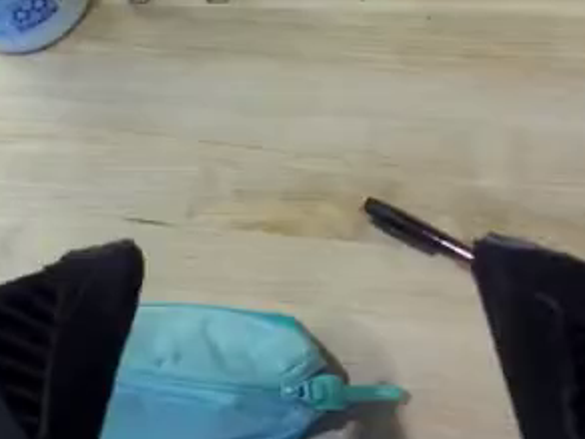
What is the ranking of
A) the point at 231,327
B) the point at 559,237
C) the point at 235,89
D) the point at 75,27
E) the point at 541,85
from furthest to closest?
the point at 75,27 → the point at 235,89 → the point at 541,85 → the point at 559,237 → the point at 231,327

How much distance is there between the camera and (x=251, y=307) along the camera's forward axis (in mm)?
467

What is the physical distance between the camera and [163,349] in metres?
0.379

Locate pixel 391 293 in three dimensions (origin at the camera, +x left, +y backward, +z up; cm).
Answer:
(-6.1, -45.1, -4.6)

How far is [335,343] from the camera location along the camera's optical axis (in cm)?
44.7

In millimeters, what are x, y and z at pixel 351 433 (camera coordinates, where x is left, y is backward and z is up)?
(-34, -424, -123)

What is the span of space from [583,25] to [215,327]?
0.321m

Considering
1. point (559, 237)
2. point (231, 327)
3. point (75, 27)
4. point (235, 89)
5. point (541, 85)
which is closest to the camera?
point (231, 327)

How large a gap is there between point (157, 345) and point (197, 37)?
0.275 m

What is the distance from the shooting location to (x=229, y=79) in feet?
1.777

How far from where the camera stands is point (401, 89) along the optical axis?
0.506 meters

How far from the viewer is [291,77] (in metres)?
0.531

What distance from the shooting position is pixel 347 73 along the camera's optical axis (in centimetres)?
52.1

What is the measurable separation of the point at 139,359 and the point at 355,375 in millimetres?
133

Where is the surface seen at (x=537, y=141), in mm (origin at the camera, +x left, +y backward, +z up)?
(-158, -469, 51)

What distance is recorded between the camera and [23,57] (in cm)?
59.5

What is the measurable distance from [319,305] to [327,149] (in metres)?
0.110

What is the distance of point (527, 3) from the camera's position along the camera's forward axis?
0.511 meters

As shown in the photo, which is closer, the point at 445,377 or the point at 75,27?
the point at 445,377

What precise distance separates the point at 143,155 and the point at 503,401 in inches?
11.66

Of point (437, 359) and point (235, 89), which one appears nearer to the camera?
point (437, 359)

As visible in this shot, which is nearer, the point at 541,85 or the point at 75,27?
the point at 541,85

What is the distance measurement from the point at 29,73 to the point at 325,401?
0.374 meters
